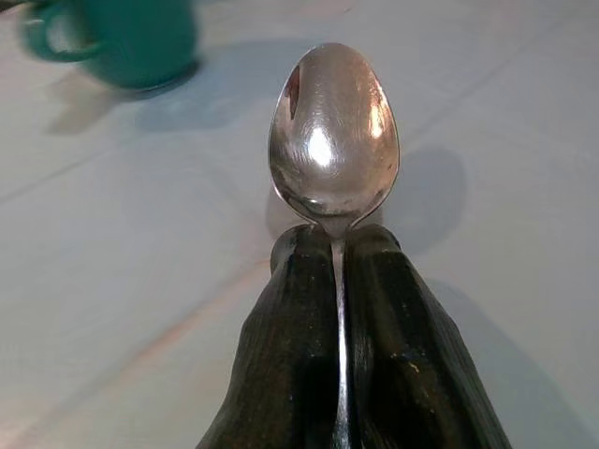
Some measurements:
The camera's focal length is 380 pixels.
How far away from the viewer does the point at (562, 23) sit? Tell me briefly. I'd estimate 0.245 meters.
distance from camera to the point at (53, 434)? Tell me briefly. Roughly 0.089 meters.
Which is closer to the camera if you compare the point at (287, 113) and the point at (58, 142)? Tell me briefly. The point at (287, 113) is closer to the camera.
